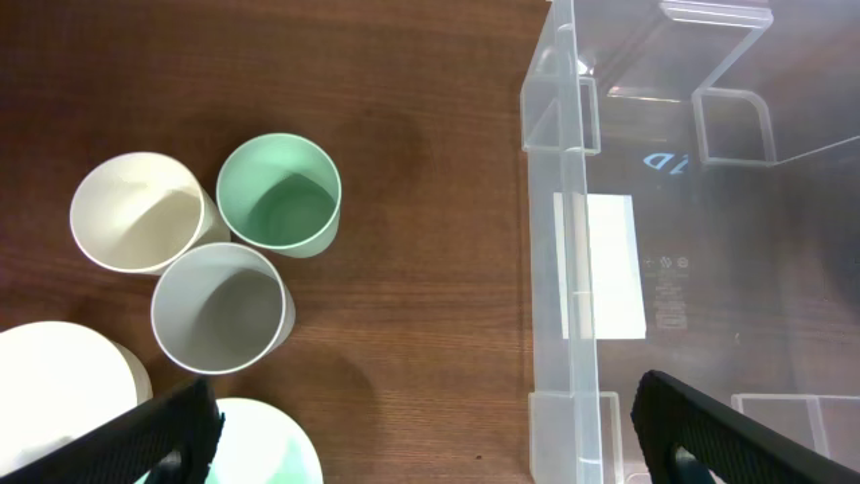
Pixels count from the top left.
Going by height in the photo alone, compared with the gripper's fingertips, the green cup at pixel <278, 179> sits higher.
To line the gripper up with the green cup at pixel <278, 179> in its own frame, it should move 11.6 centimetres left and 3.0 centimetres down.
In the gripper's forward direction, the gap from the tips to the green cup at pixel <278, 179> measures 24.9 centimetres.
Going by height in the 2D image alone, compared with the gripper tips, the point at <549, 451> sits lower.
